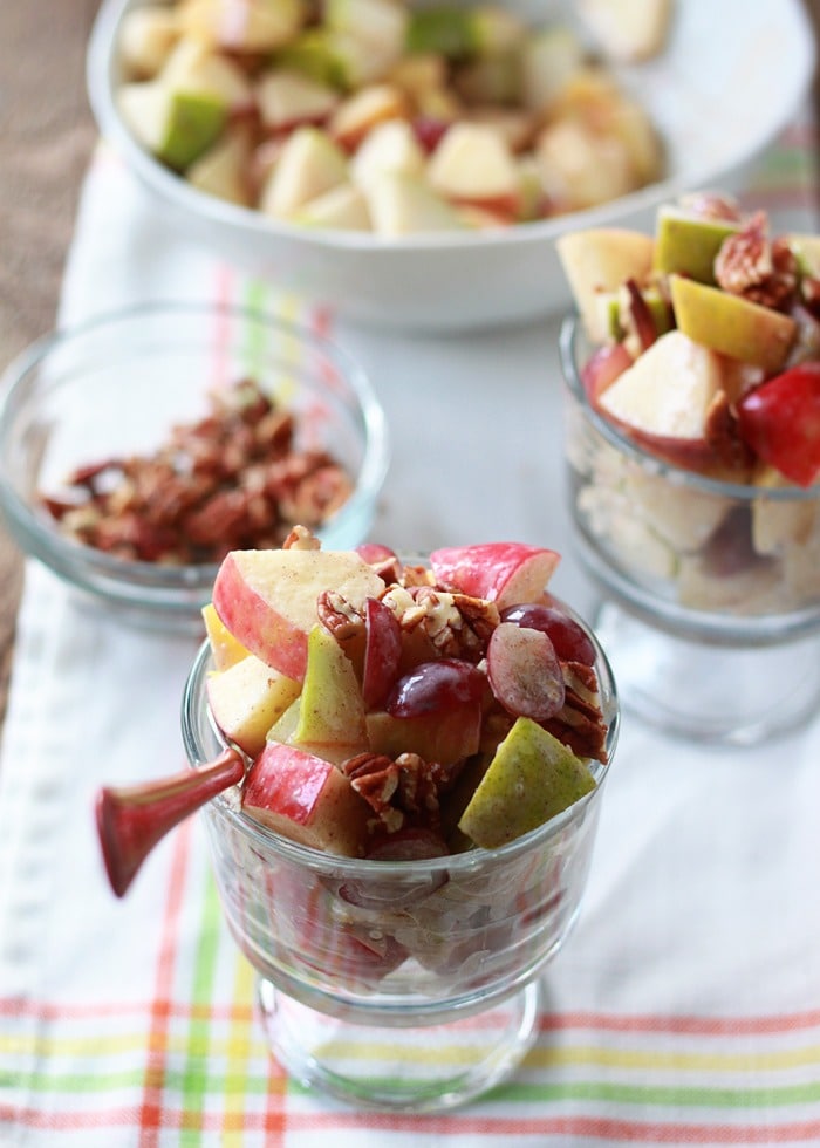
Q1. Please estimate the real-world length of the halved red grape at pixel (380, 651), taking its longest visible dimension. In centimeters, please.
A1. Probably 2.2 centimeters.

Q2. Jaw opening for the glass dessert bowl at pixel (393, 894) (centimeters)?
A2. Close to 8.2 centimeters.

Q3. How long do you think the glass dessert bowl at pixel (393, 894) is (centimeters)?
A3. Somewhere around 12.6 centimeters.

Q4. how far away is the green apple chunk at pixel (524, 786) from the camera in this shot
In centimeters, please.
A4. About 42.3 centimeters.

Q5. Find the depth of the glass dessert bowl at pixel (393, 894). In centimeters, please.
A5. 42.9 centimeters.

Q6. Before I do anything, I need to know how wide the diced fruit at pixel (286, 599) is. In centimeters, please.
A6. 2.7 centimeters

